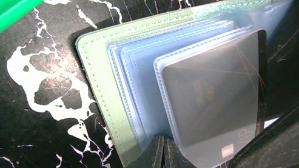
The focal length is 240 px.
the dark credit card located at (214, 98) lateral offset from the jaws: Right 2.9 centimeters
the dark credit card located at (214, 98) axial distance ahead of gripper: 1.0 centimeters
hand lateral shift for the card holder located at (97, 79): Left 3.1 centimeters
